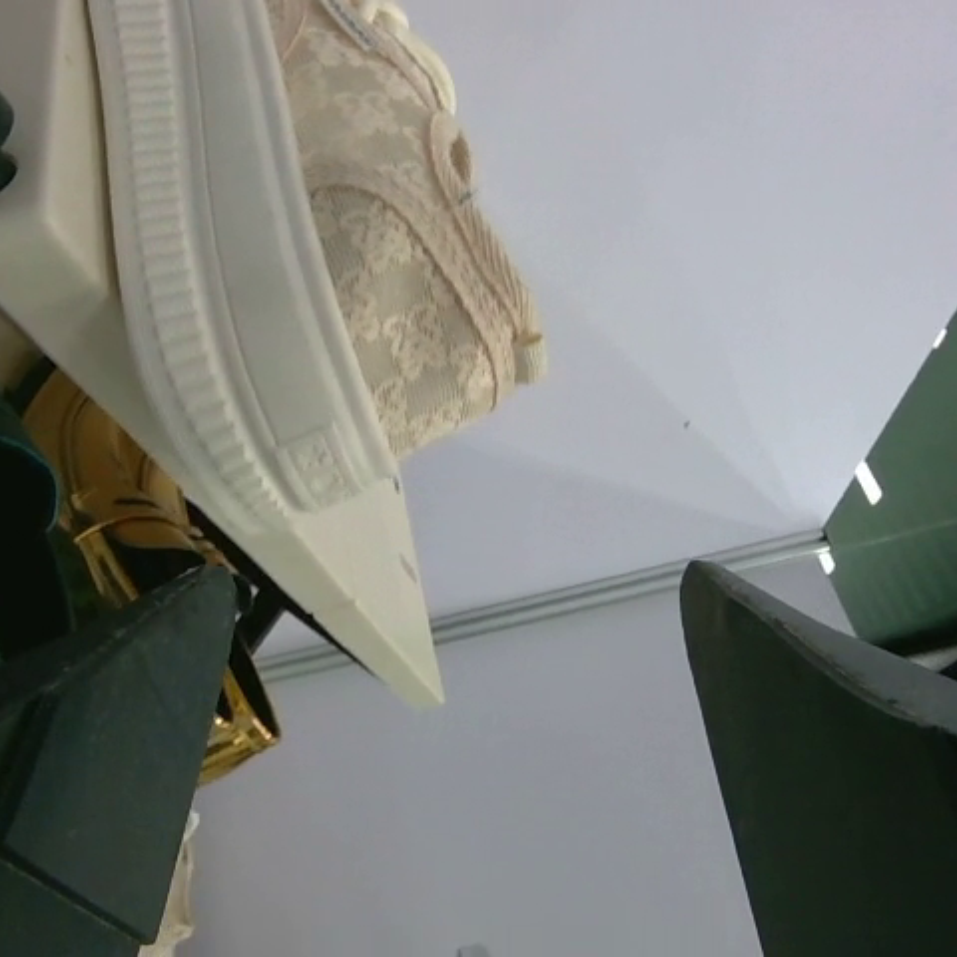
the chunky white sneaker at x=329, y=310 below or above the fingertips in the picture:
Above.
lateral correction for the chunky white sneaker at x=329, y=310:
Left.
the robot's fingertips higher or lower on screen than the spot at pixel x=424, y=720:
Higher.
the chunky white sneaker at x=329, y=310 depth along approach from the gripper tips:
5.3 centimetres.
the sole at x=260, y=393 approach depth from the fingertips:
4.2 centimetres.
